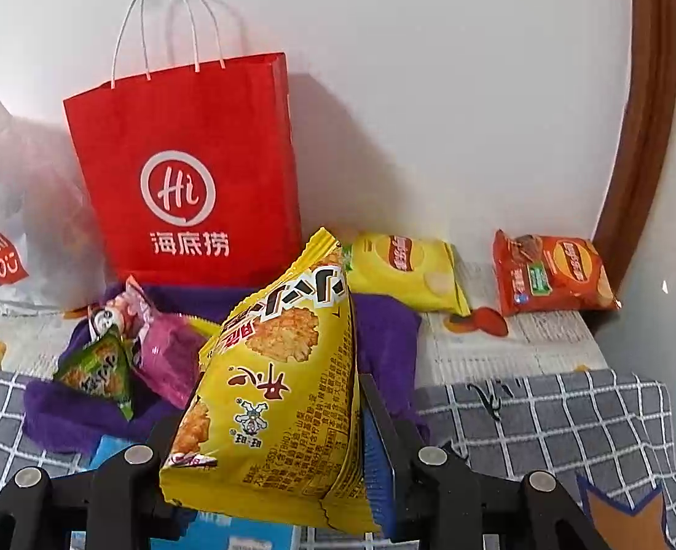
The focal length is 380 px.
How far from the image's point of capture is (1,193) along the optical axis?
0.943ft

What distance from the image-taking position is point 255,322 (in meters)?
0.099

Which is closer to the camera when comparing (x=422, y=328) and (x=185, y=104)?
(x=185, y=104)

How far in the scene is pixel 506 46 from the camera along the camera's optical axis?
13.90 inches

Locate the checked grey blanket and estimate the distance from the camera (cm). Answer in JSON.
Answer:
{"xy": [555, 422], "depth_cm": 30.2}

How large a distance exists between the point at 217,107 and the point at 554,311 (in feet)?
1.506

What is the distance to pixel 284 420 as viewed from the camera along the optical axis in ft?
0.268

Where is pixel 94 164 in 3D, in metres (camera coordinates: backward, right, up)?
(-0.326, -0.249, 0.119)

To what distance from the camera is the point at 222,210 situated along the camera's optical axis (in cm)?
35.9

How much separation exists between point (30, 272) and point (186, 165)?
0.251 m

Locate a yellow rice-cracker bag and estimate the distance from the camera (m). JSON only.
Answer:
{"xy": [279, 392], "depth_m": 0.085}

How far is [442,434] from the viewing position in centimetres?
29.9

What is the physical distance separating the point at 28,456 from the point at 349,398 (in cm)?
35.4

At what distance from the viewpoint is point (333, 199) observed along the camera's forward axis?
475 mm

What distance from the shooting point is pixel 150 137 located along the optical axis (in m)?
0.312

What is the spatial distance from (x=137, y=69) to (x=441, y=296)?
17.57 inches

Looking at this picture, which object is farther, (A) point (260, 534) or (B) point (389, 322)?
(B) point (389, 322)

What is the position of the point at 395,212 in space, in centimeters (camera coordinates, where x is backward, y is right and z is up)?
(-48.5, 7.5, 8.0)

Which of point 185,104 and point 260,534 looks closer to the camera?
point 260,534
